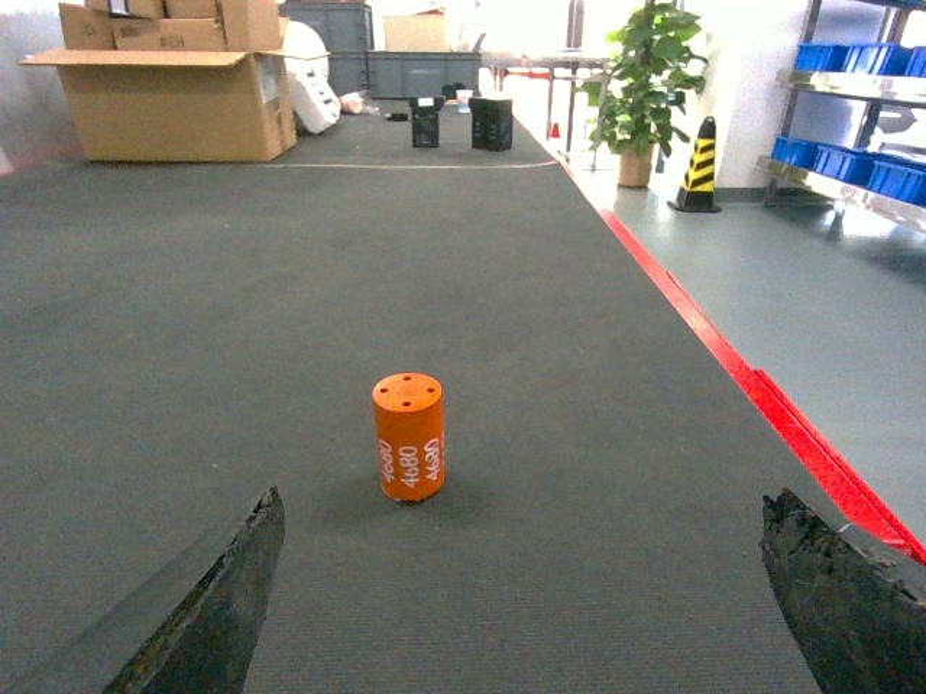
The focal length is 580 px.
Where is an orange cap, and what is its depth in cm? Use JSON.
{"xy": [408, 435], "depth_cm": 36.4}
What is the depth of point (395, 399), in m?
0.36
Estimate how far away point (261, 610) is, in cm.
8.8
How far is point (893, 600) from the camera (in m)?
0.07
